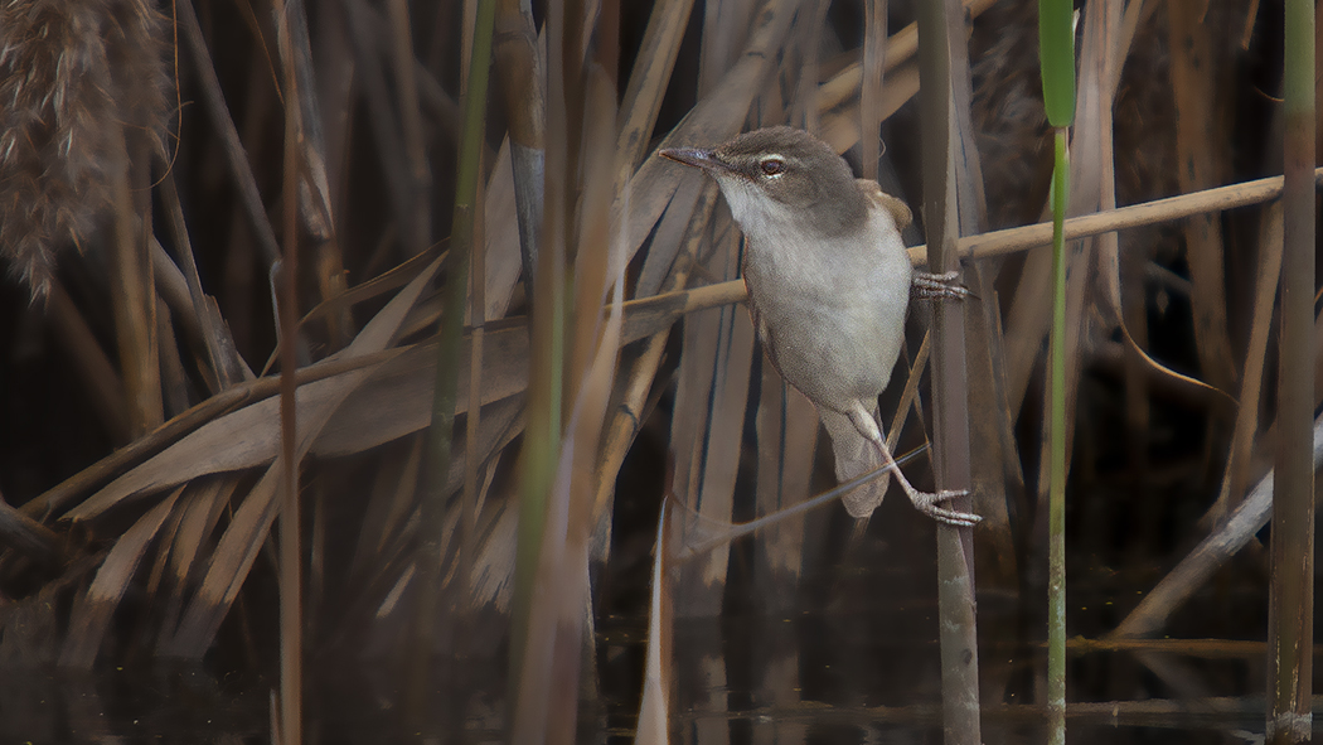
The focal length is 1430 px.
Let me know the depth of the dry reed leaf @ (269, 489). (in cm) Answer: 57.4cm.
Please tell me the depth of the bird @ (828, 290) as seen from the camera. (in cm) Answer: 47.2cm.
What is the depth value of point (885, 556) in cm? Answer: 67.0cm.
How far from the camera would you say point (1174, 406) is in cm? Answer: 72.1cm.
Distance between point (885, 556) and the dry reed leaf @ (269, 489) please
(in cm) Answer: 28.1cm.
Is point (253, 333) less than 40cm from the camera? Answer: No.
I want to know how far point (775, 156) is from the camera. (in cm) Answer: 47.3cm.
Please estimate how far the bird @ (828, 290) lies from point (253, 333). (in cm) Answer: 31.0cm.
